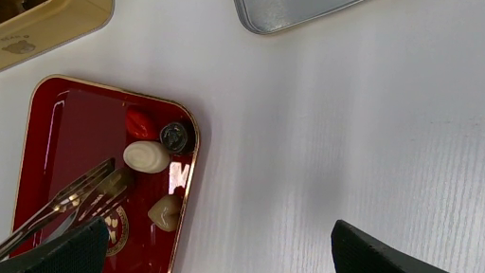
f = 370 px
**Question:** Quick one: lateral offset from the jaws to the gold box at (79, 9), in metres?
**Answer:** Approximately 0.109 metres to the left.

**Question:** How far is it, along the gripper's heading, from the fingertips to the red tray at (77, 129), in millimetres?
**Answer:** Roughly 167 millimetres.

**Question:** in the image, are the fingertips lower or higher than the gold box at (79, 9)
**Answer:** In the image, the fingertips appear lower than the gold box at (79, 9).

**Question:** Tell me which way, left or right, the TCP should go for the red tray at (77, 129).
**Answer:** Hmm, left.

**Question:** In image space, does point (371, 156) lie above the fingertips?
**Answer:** Yes.

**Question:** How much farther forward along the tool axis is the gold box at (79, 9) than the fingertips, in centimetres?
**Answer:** Estimated 19.9 centimetres.

